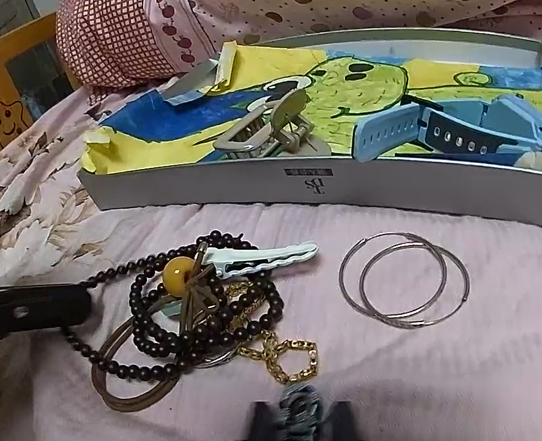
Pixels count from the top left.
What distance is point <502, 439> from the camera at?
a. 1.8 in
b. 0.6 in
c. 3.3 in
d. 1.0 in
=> c
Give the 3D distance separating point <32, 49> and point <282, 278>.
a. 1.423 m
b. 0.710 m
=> b
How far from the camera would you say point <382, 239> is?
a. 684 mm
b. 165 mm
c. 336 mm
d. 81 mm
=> b
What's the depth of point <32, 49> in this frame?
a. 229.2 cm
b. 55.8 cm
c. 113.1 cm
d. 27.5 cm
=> b
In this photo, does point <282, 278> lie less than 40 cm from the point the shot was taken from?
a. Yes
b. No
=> a
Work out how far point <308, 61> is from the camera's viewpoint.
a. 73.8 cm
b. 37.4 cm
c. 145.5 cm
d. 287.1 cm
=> b
